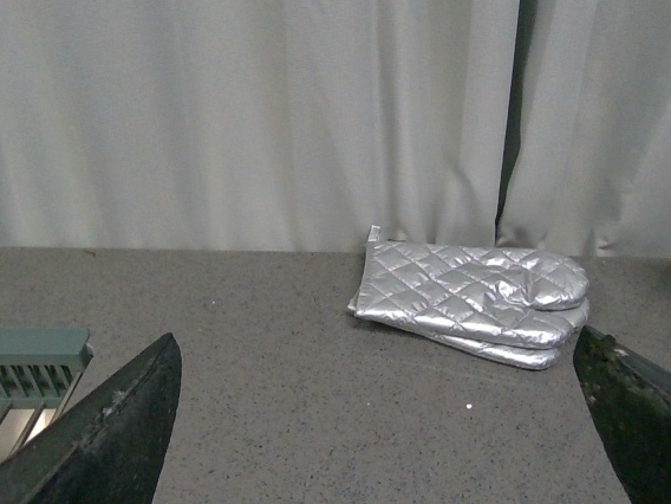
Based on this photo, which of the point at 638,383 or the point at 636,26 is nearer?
the point at 638,383

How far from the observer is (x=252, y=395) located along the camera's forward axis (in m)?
0.43

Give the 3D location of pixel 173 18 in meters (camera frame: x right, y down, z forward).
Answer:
(-0.173, -0.249, 0.500)

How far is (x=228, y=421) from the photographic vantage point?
407 mm

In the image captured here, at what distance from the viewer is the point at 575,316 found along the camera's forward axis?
1.661 ft

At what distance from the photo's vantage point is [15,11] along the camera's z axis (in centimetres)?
49.5

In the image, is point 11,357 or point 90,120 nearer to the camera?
point 11,357

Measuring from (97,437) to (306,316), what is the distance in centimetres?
46.5

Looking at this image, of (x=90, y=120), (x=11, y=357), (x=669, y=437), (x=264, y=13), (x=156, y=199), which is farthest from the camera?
(x=156, y=199)

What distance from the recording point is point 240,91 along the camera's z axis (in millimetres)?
539

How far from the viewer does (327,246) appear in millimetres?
644

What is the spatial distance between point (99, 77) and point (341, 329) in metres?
0.39

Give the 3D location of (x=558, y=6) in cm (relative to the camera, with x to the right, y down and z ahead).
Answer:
(22.6, -24.9, 48.2)

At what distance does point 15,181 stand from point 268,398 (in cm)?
44.9

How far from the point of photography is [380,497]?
1.160ft

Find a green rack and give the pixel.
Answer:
(10, 375)

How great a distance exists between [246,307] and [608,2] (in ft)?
1.67

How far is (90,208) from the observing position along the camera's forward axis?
61.9cm
